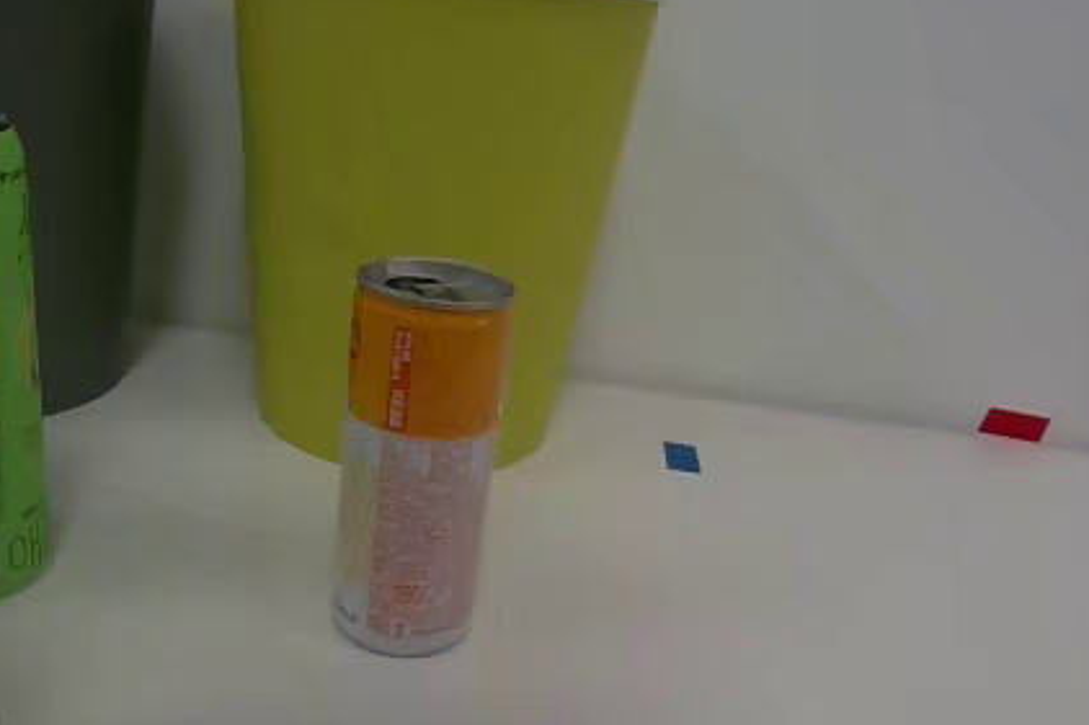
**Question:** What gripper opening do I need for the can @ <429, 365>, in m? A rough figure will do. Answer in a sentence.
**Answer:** Side to side, the width of the can @ <429, 365> is about 0.05 metres.

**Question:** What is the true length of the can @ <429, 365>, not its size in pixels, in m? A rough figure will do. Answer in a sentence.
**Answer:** Physically, the can @ <429, 365> is about 0.14 metres in length.

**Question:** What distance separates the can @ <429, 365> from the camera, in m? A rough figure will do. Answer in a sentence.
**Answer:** The distance between the lens and the can @ <429, 365> is 0.31 metres.

